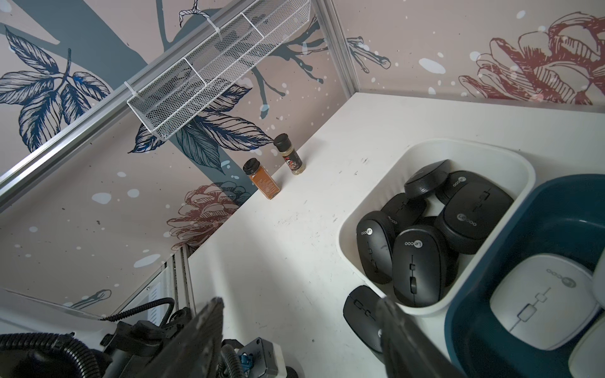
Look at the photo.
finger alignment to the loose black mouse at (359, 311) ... Right 0.078 metres, then down 0.180 metres.
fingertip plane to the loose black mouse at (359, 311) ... 0.125 metres.
